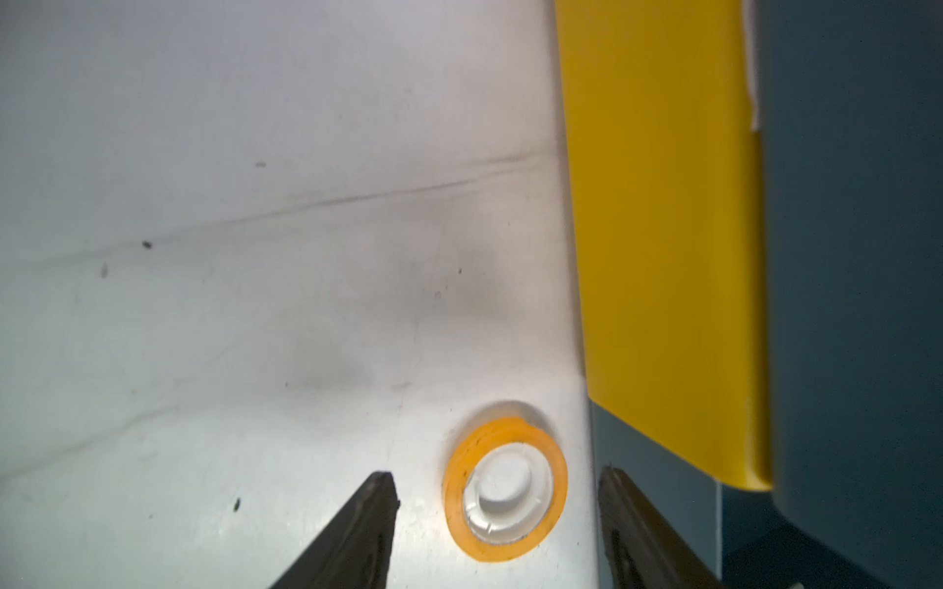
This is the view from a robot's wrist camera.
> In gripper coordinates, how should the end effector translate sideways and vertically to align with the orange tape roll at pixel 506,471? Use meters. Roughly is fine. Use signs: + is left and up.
-0.01, -0.04
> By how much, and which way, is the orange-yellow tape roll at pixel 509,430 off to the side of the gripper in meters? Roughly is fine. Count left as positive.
-0.01
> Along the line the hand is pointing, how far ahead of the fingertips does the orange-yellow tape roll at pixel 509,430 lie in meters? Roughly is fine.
0.04
